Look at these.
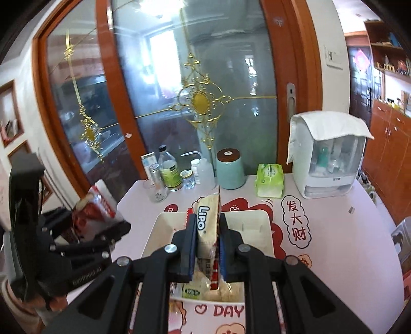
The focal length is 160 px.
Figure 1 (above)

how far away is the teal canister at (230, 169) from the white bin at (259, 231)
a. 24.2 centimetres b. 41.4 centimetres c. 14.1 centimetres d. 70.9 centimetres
a

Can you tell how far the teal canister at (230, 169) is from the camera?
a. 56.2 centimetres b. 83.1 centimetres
a

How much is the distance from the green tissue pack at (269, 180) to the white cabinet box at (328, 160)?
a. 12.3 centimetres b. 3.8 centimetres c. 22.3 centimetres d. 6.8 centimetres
c

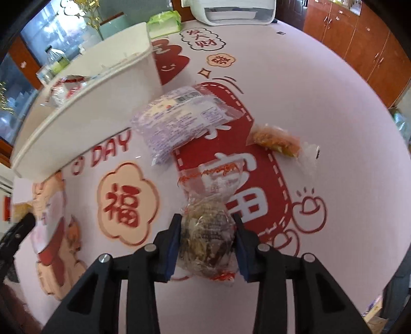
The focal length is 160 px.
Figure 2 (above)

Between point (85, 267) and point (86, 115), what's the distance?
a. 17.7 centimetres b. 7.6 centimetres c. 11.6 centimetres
a

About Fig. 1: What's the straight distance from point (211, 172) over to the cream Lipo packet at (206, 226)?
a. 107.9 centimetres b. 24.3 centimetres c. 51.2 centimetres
c

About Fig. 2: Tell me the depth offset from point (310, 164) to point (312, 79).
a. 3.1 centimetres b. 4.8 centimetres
b

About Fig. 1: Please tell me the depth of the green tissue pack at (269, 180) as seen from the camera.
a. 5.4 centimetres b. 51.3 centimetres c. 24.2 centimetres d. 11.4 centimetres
b

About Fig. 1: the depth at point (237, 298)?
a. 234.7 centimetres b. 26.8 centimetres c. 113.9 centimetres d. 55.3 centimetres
b

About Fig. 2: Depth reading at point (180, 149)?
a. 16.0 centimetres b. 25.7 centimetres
a

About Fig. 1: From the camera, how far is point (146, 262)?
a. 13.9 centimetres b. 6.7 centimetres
b

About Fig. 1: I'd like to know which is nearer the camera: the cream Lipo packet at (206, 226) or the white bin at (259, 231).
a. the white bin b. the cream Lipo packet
b

